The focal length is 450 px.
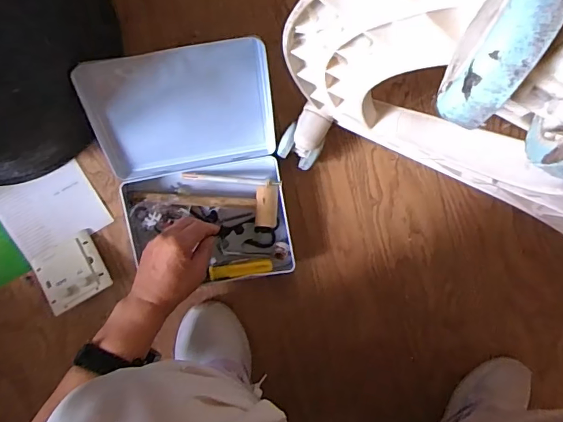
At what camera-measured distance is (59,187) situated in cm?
57.3

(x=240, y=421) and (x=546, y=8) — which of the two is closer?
(x=546, y=8)

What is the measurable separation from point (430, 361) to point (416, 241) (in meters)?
0.176

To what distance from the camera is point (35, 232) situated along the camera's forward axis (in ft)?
1.915

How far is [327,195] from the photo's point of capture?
61.8 centimetres

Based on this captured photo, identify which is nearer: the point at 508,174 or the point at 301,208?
the point at 508,174

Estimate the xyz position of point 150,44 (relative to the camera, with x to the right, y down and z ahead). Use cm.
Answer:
(-16.4, -20.9, 56.9)

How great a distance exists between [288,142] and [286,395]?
1.174 ft

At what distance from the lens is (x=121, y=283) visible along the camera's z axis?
60.8 cm

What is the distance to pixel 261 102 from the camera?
52.5cm

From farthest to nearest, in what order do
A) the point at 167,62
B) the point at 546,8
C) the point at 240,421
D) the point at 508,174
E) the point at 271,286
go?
the point at 271,286 → the point at 167,62 → the point at 508,174 → the point at 240,421 → the point at 546,8

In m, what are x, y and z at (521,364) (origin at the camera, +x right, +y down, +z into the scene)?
(0.344, 0.221, 0.650)

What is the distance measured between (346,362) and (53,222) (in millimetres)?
441

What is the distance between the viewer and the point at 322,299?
0.637m

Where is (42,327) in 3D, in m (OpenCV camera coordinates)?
(-0.318, 0.155, 0.602)

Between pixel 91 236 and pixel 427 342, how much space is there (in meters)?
0.485

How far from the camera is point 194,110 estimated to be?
0.521 metres

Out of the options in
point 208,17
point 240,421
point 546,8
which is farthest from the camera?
point 208,17

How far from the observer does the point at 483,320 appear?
0.656m

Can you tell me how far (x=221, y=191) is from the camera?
0.601 metres

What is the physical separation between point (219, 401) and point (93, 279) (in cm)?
36.4

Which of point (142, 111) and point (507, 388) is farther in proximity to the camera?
point (507, 388)

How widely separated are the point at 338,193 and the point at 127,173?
0.907 feet
